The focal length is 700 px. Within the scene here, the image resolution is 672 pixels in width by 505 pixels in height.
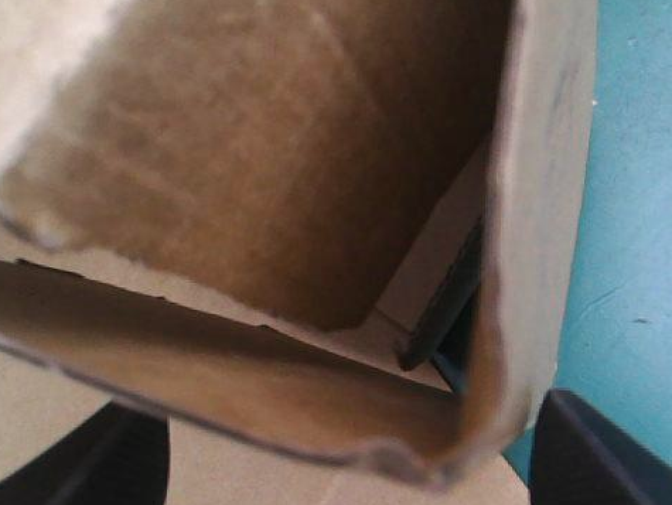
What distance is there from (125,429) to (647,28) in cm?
22.2

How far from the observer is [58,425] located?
295 mm

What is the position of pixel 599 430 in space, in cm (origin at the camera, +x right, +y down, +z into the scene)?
(3.8, 2.6, 10.2)

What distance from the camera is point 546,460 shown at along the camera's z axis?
113 mm

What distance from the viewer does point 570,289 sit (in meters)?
0.235

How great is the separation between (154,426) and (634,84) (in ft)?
0.662

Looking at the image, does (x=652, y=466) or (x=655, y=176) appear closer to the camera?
(x=652, y=466)

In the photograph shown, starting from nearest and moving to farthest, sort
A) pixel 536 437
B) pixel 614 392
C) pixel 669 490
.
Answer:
pixel 669 490
pixel 536 437
pixel 614 392

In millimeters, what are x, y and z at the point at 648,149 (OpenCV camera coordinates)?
(104, -35, 234)

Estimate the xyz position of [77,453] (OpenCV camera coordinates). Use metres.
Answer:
(-0.034, 0.027, 0.094)

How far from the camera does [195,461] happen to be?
268mm

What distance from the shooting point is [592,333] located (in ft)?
0.753

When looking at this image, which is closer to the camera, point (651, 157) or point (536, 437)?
point (536, 437)

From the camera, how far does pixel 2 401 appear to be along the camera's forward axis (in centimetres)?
30.6

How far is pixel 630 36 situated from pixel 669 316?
97mm

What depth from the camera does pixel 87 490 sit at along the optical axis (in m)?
0.088

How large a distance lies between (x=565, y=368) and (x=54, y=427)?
0.678 feet

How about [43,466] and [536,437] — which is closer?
[43,466]

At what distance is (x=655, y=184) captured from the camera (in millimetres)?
231

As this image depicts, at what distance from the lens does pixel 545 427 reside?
4.43 inches

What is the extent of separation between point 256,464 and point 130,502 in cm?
16.1

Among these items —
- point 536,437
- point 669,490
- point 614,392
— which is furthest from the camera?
point 614,392

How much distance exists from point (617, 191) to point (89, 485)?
0.199m
